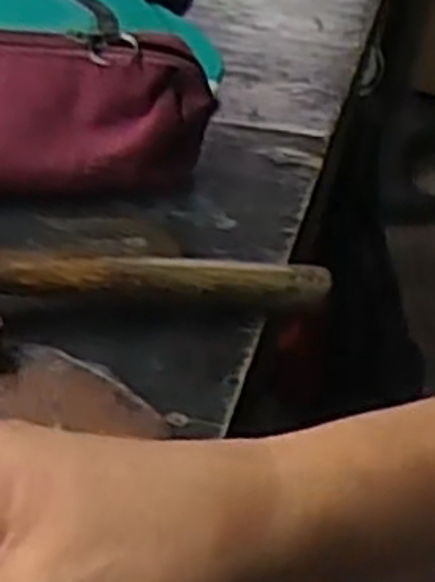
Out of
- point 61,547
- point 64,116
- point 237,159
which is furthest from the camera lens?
point 237,159

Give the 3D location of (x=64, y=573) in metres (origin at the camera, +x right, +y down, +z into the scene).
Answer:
(-0.037, 0.068, 0.245)

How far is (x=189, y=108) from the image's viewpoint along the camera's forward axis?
54.5 centimetres

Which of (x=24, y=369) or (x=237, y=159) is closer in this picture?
(x=24, y=369)

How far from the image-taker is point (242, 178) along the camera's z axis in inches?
22.37

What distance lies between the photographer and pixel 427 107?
1.91 m

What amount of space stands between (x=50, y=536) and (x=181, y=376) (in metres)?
0.21

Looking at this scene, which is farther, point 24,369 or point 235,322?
point 235,322

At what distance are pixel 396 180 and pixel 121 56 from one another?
1342 mm

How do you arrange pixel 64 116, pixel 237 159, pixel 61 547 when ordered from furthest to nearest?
1. pixel 237 159
2. pixel 64 116
3. pixel 61 547

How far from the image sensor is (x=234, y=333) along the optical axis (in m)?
0.47

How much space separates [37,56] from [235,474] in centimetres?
31.9

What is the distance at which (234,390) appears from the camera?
449 mm

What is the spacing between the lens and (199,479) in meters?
0.26

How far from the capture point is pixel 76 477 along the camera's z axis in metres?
0.26

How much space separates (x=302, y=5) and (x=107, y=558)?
1.803 ft

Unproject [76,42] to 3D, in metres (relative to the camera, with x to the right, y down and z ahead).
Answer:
(-0.070, -0.122, 0.526)

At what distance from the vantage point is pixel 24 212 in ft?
1.74

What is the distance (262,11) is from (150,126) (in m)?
0.21

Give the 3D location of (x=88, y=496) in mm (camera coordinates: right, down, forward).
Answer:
(-32, 51, 252)

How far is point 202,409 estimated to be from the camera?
0.44 metres

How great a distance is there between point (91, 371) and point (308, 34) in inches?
14.00

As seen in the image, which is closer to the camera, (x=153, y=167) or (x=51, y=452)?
(x=51, y=452)
